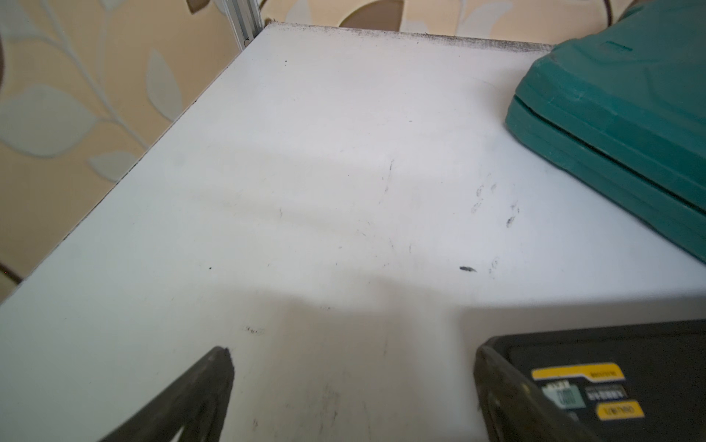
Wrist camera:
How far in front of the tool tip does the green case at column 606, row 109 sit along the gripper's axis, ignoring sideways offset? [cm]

around 10.7 cm

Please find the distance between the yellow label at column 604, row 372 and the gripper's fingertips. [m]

around 0.108 m

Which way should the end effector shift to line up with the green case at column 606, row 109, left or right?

right

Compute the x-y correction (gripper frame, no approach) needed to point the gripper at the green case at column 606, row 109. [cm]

right by 16.2 cm, up by 7.6 cm

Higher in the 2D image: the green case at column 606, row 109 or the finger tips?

the green case at column 606, row 109

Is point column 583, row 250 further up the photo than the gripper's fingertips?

yes

